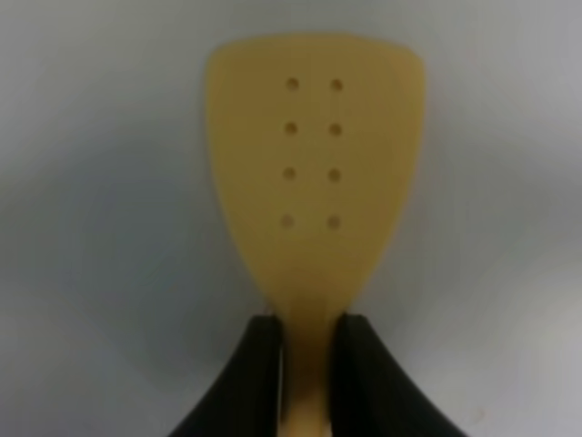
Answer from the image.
(1) Estimate the distance from the camera to the pale tan perforated blade at (314, 174). Measure in centimetres.
Solution: ~11.6 centimeters
(2) Are the camera and the spot at (228, 392) separated by more than 6 centimeters? Return a boolean.
Solution: true
(3) What depth does the camera see the spot at (398, 147) at in centimetres?
Solution: ~11.9 centimeters
(4) How far is the spot at (548, 187) from where the picture was taken in centimetres?
Solution: ~12.3 centimeters
(5) Let me know the depth of the spot at (230, 370). Measure in centimetres.
Solution: ~9.3 centimeters
